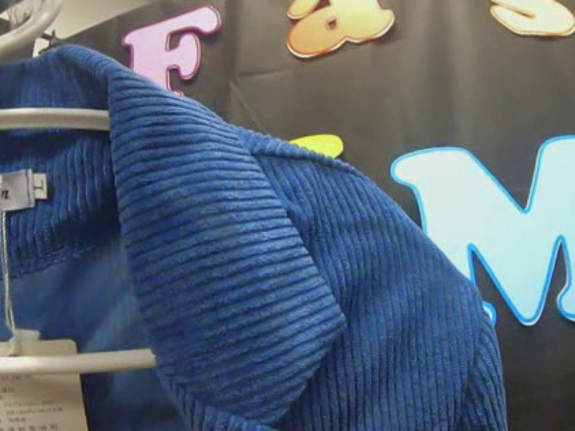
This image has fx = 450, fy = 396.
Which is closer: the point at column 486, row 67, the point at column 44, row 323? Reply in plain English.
The point at column 44, row 323, by the look of it.
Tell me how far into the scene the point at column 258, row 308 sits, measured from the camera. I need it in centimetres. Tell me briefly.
Approximately 10.9 cm.
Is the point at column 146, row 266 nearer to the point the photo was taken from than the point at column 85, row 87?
yes
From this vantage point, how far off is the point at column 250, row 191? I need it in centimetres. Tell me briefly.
Somewhere near 12.0 cm.
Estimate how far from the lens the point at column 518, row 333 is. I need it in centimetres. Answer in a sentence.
It's 50.7 cm away.
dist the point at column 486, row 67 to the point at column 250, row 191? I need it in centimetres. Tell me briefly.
Best guess: 69.8 cm.
